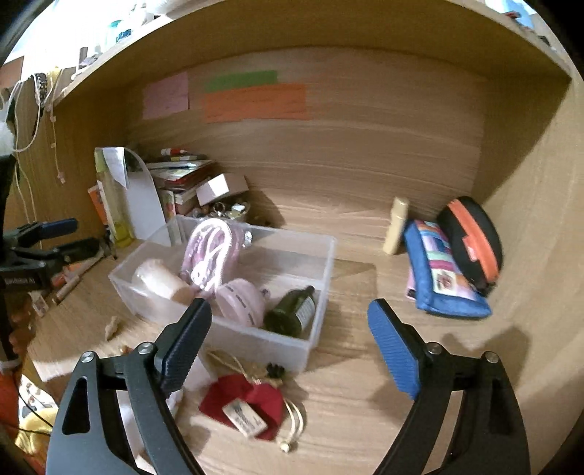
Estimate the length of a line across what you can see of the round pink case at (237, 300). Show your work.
Real size ~ 5.1 cm
Endpoints: (216, 290), (264, 313)
Size in the image = sqrt((264 - 216)**2 + (313 - 290)**2) = 53 px
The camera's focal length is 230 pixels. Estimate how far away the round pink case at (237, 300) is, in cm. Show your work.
Depth = focal length * real size / size in the image = 230 * 5.1 / 53 = 22.1 cm
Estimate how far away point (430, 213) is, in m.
0.356
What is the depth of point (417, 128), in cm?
28.7
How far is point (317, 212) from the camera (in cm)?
42.4
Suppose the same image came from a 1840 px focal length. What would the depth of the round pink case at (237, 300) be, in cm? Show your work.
Depth = focal length * real size / size in the image = 1840 * 5.1 / 53 = 177.1 cm
